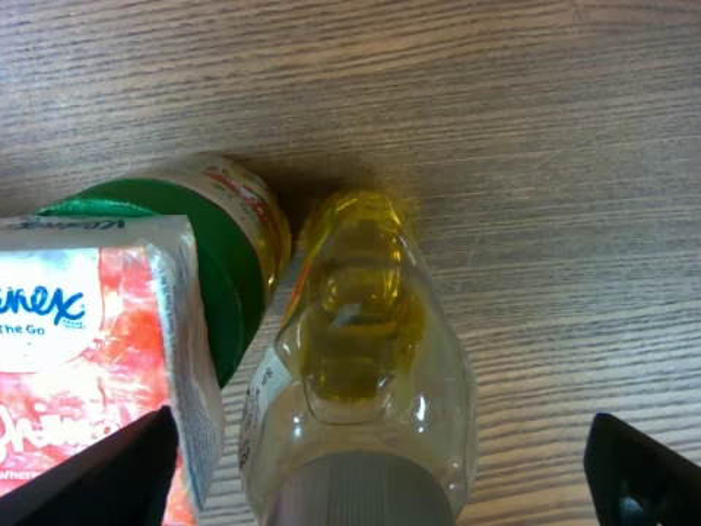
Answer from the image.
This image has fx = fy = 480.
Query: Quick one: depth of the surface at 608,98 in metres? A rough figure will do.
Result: 0.18
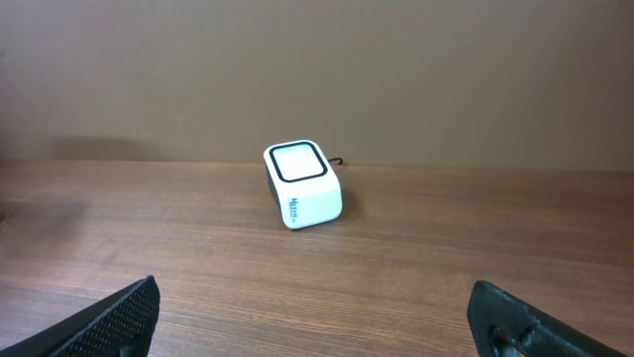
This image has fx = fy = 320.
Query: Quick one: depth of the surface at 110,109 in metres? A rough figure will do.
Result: 0.71
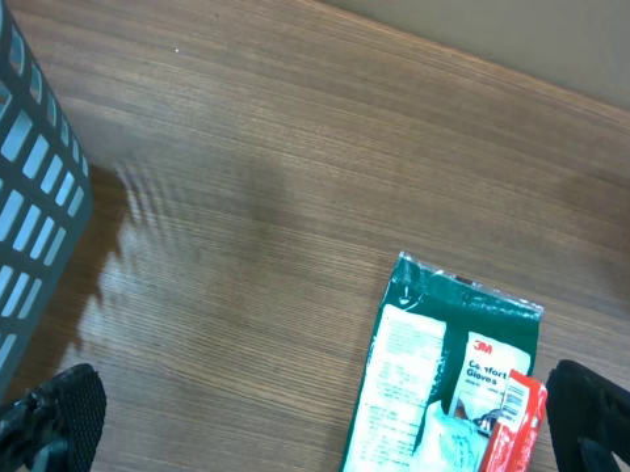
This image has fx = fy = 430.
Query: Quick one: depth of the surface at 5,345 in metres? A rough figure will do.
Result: 0.27
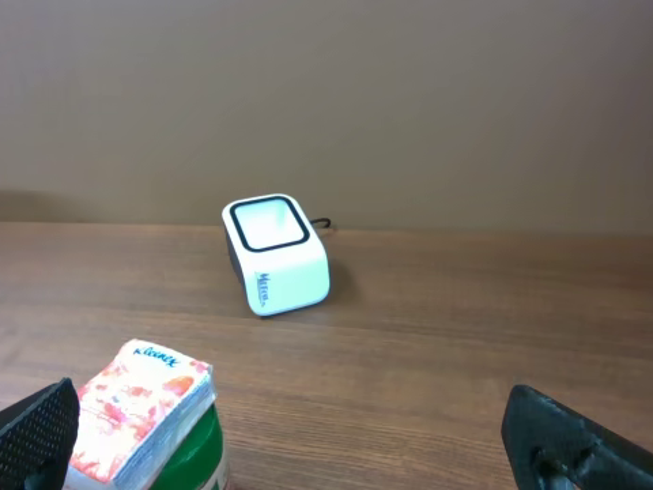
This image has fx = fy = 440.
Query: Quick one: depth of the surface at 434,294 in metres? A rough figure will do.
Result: 0.48
